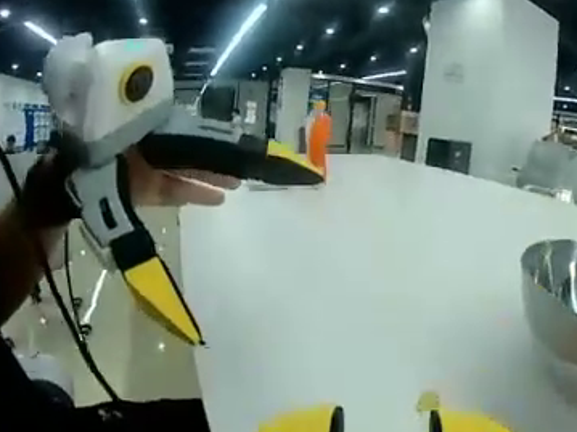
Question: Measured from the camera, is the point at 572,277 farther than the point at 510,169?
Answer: No

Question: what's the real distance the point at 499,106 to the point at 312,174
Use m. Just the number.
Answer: 3.04

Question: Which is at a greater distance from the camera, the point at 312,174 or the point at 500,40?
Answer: point at 500,40

